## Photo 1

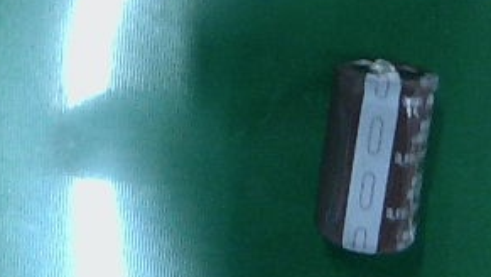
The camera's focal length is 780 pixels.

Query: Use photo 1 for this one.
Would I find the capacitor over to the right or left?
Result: Right
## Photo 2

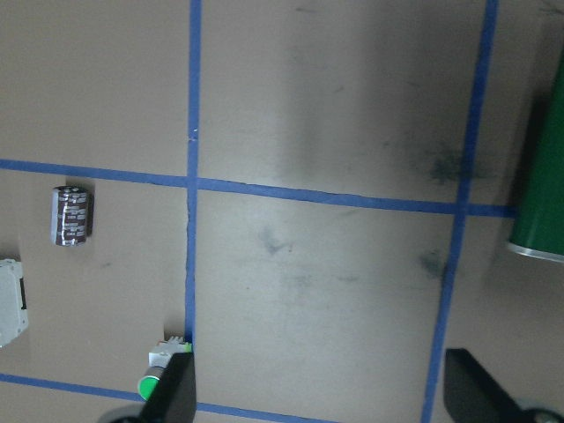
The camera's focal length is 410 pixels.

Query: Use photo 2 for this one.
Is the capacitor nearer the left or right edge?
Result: Left
